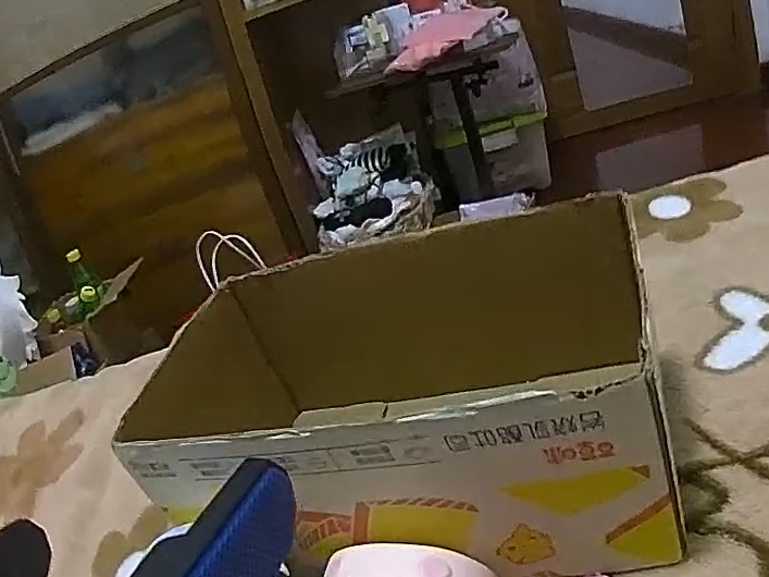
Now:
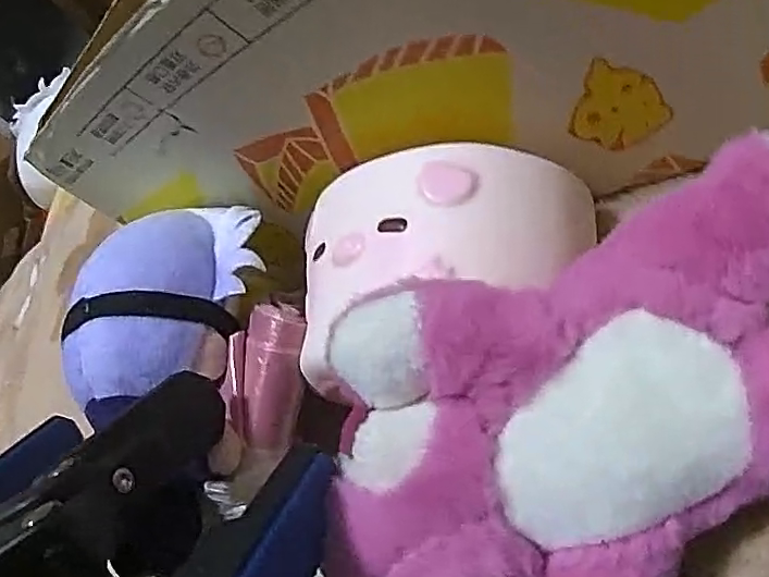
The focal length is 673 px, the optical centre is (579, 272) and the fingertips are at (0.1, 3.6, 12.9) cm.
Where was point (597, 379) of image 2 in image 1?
out of view
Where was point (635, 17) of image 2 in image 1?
[547, 510]
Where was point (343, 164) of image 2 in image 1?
[358, 539]
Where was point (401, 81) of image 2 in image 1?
[417, 512]
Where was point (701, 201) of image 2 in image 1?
out of view
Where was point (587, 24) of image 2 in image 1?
[522, 509]
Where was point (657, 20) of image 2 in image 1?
[557, 513]
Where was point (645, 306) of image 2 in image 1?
out of view
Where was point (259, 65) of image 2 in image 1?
[339, 481]
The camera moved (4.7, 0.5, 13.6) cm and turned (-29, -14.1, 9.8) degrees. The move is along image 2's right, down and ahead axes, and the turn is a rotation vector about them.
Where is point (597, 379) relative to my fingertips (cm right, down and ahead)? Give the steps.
In image 1: out of view, so can't triangulate
Depth ≈ 10.4 cm
Right of the camera = (x - centre x) × depth / focal length = (597 - 579) × 10.4 / 673 = 0.3 cm
Down from the camera = (y - centre y) × depth / focal length = (379 - 272) × 10.4 / 673 = 1.7 cm
From the fingertips = (right, down, depth) - fingertips = (0.3, 1.7, 10.4) - (0.1, 3.6, 12.9) = (0.2, -1.9, -2.5) cm
Would the fingertips close on that exact spot? no
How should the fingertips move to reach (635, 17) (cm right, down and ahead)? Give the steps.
In image 1: (547, 510)
Lens distortion: too large to triangulate
Depth ≈ 12.5 cm
Right of the camera ≈ 1.1 cm
Down from the camera ≈ -5.0 cm
From the fingertips = (right, down, depth) - fingertips = (1.1, -5.0, 12.5) - (0.1, 3.6, 12.9) = (1.0, -8.6, -0.4) cm
Would the fingertips close on that exact spot? no
